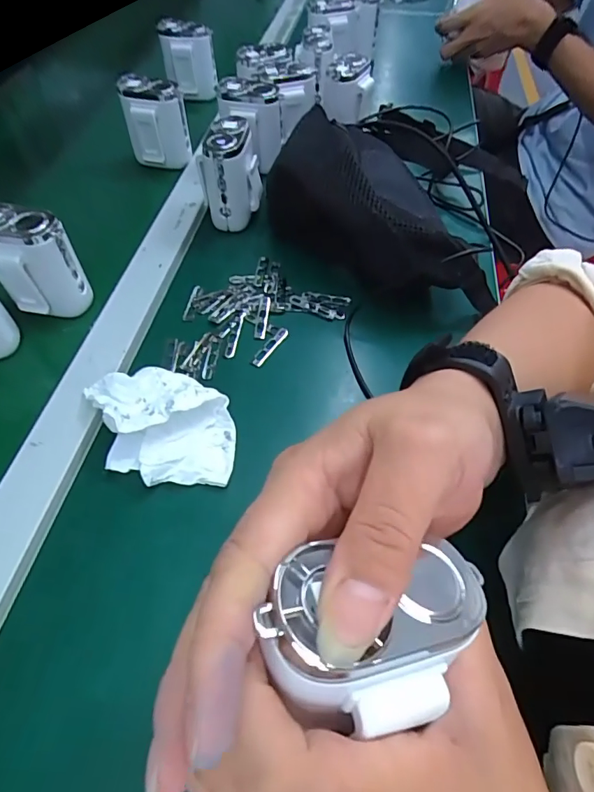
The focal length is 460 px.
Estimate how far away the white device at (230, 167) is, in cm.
45.5
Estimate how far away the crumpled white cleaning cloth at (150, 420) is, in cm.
32.1
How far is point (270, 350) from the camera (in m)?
0.376
